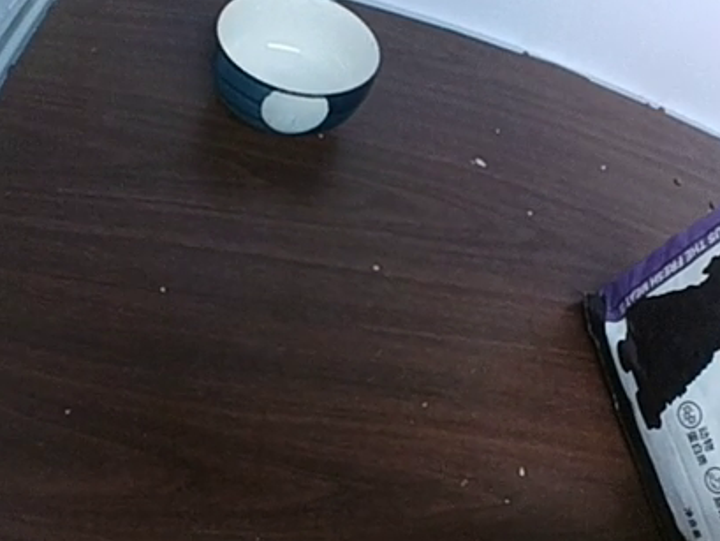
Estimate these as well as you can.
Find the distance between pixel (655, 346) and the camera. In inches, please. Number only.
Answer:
12.9
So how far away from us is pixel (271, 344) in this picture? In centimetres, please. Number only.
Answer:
32.2
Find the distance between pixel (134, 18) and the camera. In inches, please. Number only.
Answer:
16.6
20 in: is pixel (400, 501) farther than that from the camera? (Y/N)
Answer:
N.
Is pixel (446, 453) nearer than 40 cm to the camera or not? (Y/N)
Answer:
Y.
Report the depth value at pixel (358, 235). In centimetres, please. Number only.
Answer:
37.7
